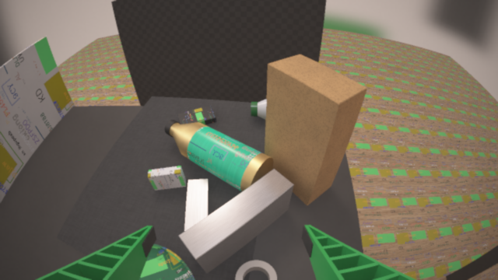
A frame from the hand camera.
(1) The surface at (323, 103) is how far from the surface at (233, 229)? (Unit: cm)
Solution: about 16.1 centimetres
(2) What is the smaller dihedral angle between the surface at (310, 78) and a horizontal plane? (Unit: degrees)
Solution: about 0 degrees
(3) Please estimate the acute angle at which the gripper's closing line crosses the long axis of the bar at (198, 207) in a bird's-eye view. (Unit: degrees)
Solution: about 87 degrees
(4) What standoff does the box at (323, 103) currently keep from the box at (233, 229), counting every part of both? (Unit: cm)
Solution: about 2.7 centimetres
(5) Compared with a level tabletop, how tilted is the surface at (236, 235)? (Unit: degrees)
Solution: about 89 degrees
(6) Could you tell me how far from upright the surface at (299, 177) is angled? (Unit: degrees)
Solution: about 0 degrees
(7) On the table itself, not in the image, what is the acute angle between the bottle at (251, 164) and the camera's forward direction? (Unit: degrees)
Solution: about 54 degrees
